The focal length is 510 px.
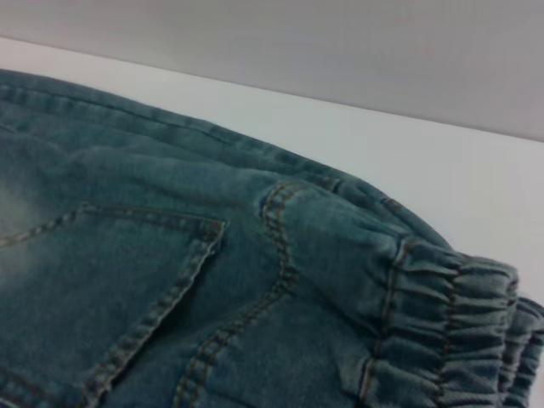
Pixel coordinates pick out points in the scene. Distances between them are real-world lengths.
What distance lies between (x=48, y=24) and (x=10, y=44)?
0.059m

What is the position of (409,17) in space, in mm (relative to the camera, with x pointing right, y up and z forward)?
(68, 97, 268)

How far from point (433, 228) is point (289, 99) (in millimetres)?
138

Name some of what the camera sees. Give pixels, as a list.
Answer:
- gathered waist (441, 323)
- stitched pocket (128, 280)

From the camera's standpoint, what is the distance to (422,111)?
31.8cm

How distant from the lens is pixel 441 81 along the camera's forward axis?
294mm

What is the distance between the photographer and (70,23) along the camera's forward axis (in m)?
0.406

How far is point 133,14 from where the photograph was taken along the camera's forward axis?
361 mm

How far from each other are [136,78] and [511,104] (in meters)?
0.263

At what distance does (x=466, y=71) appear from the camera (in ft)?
0.925

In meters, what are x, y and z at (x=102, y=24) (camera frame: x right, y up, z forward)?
(-0.131, 0.135, 0.387)

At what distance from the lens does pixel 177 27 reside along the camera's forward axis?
0.353m

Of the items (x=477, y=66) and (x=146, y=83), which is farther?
(x=146, y=83)

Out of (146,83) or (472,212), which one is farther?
(146,83)

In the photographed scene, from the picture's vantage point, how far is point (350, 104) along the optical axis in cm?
33.9

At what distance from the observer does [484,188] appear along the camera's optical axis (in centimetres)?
28.4

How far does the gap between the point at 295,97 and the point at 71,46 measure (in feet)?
0.670
